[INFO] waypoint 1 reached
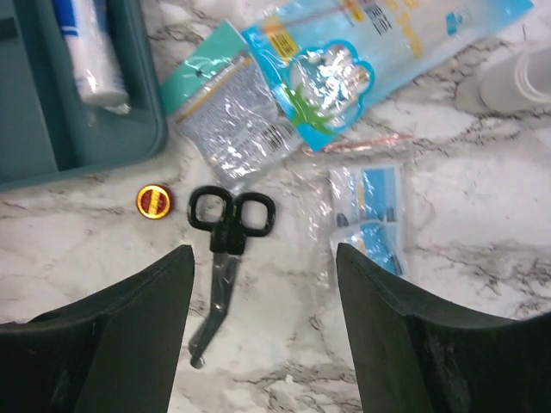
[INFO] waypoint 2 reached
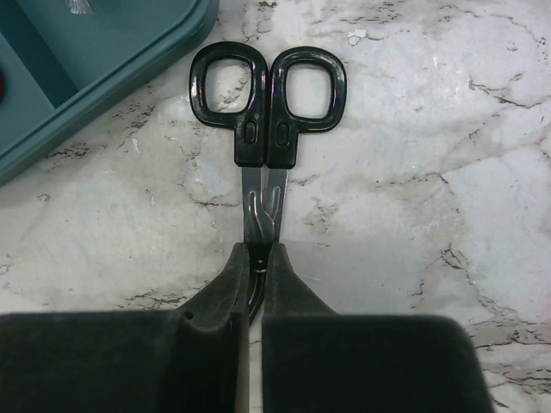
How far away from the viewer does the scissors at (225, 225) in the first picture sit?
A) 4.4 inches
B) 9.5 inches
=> B)
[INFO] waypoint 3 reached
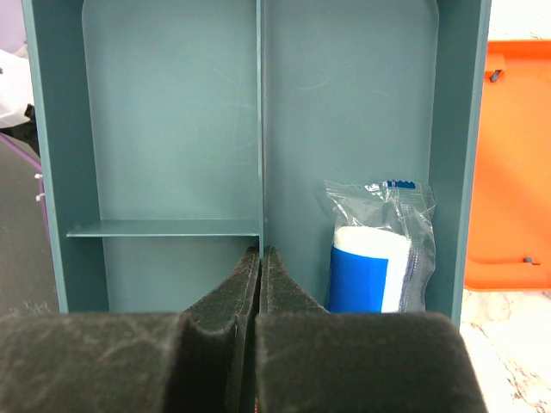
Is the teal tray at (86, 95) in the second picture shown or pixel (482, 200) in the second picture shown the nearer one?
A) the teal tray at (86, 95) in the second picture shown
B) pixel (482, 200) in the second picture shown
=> A)
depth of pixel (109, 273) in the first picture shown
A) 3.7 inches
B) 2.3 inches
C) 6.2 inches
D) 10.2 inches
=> D)
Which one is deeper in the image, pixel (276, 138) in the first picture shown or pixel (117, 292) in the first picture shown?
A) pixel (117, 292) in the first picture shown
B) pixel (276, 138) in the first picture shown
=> B)
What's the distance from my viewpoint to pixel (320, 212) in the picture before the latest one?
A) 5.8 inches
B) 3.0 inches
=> A)
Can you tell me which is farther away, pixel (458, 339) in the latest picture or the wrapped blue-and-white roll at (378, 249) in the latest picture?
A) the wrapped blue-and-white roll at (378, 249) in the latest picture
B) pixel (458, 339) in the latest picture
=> A)
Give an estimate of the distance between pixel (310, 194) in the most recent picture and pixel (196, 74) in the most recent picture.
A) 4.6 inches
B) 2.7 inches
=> B)
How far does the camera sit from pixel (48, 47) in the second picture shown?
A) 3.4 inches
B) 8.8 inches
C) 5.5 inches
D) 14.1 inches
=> C)
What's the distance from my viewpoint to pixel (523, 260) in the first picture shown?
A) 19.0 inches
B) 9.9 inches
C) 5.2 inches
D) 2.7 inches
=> B)
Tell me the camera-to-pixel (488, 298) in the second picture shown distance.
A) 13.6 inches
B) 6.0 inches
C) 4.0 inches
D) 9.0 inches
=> B)
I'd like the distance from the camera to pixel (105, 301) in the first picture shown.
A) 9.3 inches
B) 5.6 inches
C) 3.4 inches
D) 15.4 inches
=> C)
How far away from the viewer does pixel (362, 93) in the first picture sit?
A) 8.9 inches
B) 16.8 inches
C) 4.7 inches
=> A)
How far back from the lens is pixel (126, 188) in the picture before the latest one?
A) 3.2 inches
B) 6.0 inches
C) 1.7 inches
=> B)
